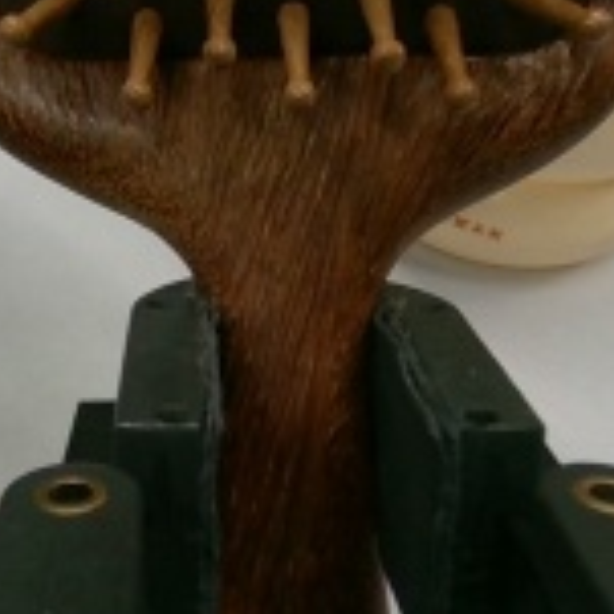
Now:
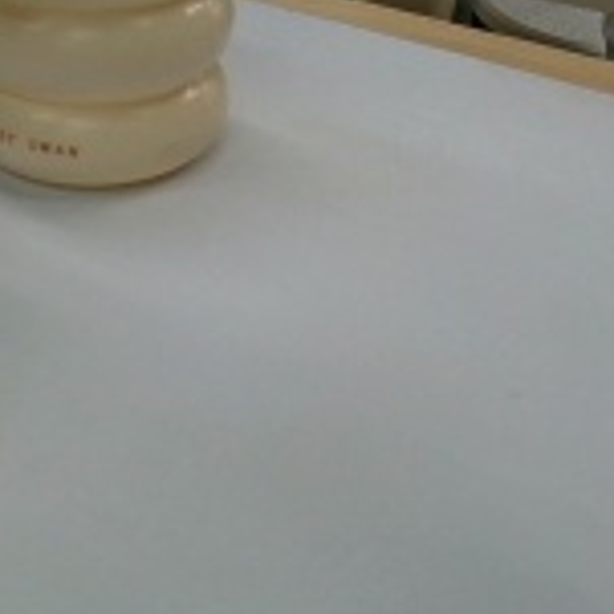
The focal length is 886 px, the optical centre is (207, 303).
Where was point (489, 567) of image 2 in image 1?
out of view
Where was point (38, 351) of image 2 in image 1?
hidden
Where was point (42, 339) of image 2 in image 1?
hidden
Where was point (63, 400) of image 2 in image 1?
hidden
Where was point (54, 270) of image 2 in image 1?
hidden
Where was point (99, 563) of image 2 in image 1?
out of view
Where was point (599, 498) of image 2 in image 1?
out of view
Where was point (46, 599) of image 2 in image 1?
out of view
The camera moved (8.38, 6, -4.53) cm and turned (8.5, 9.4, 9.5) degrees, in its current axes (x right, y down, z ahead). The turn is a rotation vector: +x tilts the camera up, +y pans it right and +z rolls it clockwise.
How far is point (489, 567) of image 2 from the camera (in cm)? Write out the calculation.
In image 1: out of view, so can't triangulate
Depth ≈ 20.1 cm
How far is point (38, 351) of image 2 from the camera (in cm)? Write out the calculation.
In image 1: hidden, so can't triangulate
Depth ≈ 25.3 cm
